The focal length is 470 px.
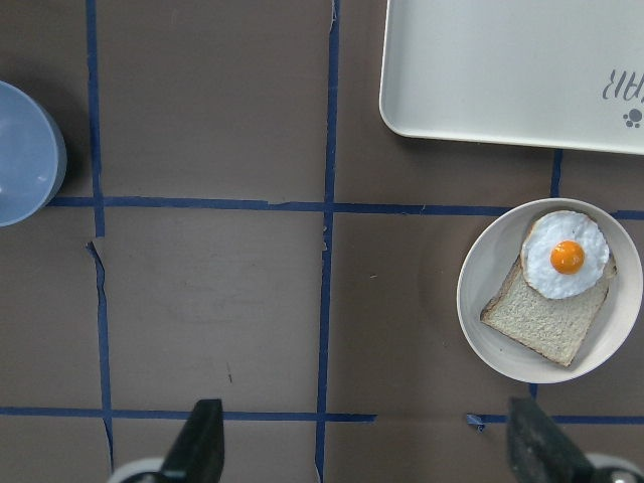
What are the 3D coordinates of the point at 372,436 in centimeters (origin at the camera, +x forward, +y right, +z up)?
(53.4, 5.5, -22.1)

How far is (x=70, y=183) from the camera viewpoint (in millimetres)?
481

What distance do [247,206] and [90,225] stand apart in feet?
0.542

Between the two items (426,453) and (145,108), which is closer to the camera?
(145,108)

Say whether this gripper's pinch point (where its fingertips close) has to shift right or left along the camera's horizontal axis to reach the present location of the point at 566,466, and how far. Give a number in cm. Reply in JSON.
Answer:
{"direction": "right", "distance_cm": 4.5}

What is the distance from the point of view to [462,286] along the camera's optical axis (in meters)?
0.482

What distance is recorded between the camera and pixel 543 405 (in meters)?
0.534

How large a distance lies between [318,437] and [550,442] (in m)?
0.452

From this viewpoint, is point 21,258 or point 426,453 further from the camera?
point 426,453

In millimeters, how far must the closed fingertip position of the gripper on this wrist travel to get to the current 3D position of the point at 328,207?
345

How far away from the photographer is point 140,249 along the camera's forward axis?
493 mm

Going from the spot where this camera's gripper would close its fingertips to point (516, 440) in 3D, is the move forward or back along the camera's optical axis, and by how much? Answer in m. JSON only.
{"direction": "back", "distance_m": 0.022}

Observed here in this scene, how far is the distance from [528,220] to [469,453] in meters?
0.276

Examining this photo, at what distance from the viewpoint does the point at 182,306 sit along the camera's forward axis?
0.504 m

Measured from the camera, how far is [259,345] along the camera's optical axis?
51.3cm

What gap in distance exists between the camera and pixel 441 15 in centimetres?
46.5

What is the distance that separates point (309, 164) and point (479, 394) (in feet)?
1.053

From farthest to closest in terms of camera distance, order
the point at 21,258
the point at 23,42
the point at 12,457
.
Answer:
1. the point at 12,457
2. the point at 21,258
3. the point at 23,42

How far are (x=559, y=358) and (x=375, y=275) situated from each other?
8.52 inches

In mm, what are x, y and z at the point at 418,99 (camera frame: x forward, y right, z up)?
(476, 95, 147)

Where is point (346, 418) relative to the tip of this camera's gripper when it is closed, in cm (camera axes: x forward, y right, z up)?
(36.9, 1.2, -14.1)

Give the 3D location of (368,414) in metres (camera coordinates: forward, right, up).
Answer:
(0.529, 0.050, -0.194)

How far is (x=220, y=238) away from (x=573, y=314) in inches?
15.11

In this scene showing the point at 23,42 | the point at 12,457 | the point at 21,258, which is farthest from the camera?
the point at 12,457

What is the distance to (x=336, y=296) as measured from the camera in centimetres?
50.7

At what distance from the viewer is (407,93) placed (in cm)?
47.5

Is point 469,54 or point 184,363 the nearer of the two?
point 469,54
